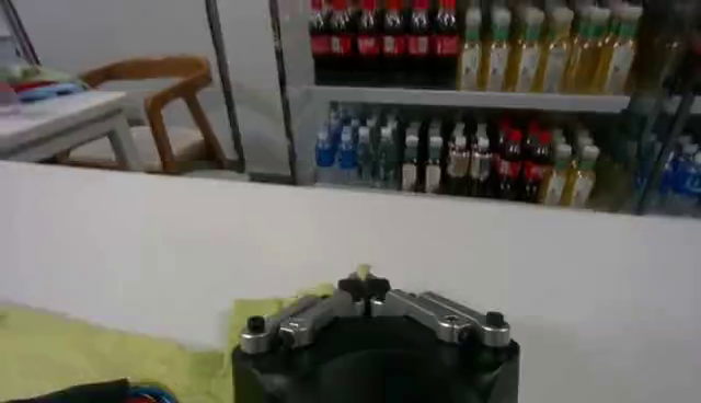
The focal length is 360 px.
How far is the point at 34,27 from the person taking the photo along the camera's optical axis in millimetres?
1977

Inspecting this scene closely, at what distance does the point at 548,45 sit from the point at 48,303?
3.595ft

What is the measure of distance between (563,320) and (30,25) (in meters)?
2.81

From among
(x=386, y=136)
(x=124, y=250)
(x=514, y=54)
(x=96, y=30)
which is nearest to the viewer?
(x=124, y=250)

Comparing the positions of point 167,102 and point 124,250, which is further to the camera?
point 167,102

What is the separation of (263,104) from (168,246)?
5.304ft

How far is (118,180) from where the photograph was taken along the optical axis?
472 mm

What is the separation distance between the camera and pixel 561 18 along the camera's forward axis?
88.9cm

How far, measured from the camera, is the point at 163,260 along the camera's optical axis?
0.33 metres

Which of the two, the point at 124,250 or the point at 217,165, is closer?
the point at 124,250

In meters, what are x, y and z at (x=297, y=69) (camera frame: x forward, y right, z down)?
(1.185, -0.188, -0.455)

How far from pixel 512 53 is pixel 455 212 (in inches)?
31.19

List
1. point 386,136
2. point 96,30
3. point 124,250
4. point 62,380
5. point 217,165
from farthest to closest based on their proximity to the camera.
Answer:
point 96,30 > point 217,165 > point 386,136 > point 124,250 > point 62,380

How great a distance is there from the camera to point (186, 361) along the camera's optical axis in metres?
0.24

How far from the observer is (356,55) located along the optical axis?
1.06 metres

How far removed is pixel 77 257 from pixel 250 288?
0.18 m

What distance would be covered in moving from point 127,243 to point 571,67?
41.67 inches

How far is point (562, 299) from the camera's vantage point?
10.52 inches

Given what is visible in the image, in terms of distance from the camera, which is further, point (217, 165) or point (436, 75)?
point (217, 165)

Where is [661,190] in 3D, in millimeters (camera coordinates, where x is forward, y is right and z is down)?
(1011, 863, -52)

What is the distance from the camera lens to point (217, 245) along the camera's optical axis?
1.120ft

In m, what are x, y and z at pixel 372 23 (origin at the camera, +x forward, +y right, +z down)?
(1.006, 0.051, -0.515)

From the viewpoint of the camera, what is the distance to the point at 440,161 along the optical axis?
45.56 inches
